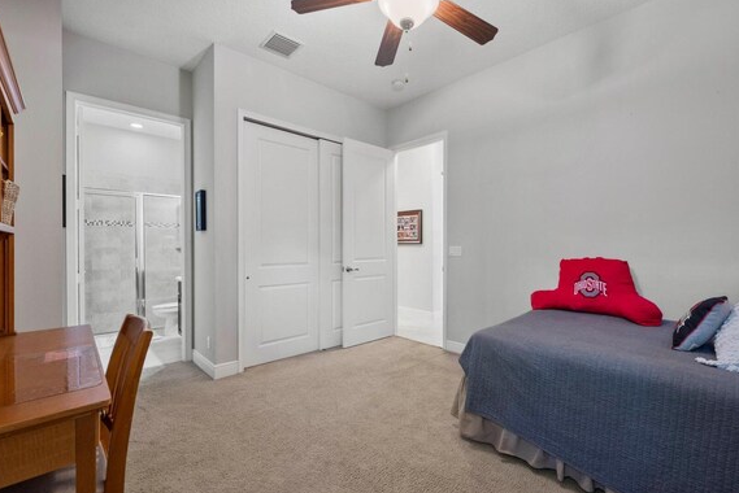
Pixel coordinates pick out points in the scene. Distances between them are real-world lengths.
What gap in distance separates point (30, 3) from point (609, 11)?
3943 millimetres

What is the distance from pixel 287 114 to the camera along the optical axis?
3540 millimetres

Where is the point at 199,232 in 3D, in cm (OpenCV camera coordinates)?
(-159, -13, 333)

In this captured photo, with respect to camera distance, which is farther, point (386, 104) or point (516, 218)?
point (386, 104)

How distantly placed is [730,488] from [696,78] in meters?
2.41

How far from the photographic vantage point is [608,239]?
2656 mm

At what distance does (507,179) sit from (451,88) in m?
1.23

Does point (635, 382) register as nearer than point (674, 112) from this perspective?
Yes

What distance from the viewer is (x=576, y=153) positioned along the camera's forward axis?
2830 millimetres

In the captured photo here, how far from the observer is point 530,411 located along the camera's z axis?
1.76m

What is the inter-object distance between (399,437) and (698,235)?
2348mm

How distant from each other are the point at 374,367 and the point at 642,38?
10.9 ft

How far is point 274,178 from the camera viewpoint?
135 inches

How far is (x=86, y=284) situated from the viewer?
458 centimetres

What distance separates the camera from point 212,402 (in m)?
2.57

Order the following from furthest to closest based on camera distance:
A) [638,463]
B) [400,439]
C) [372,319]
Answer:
[372,319], [400,439], [638,463]

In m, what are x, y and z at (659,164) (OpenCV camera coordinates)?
(2.04, -0.58, 2.42)

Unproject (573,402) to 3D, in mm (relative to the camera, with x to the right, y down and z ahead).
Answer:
(957, 733, 1608)

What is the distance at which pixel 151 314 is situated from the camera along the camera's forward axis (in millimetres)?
4957

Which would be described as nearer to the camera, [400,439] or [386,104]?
[400,439]

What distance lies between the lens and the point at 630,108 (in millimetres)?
2542

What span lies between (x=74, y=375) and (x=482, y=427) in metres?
1.91

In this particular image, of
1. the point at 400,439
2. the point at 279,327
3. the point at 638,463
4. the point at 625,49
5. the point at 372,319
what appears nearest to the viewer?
the point at 638,463
